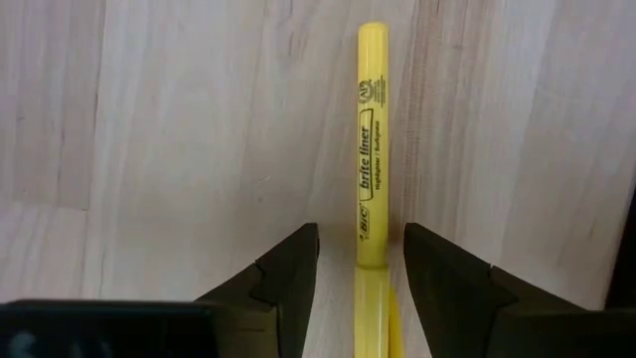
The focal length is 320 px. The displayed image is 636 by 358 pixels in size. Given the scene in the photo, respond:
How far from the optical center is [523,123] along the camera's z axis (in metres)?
0.111

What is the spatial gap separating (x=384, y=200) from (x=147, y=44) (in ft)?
0.288

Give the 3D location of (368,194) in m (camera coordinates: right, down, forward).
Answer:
(0.014, 0.004, 0.098)

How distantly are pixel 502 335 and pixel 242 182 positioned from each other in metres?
0.082

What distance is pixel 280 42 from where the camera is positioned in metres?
0.102

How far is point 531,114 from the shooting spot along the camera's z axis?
11.1cm

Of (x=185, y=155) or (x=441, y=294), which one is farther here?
(x=185, y=155)

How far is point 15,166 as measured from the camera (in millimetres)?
100

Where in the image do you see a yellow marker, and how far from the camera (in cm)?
[373, 149], 9.7 cm

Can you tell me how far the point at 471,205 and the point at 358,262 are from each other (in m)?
0.046

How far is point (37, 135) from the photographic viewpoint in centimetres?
10.0

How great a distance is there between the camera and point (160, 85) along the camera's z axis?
10.1cm

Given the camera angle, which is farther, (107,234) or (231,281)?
(107,234)

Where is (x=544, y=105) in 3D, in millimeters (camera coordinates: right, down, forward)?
(78, -27, 111)

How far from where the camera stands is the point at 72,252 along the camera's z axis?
0.104m

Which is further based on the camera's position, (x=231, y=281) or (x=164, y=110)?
(x=164, y=110)

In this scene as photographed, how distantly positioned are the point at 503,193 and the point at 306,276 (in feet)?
0.255

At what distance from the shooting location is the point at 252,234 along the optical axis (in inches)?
4.25
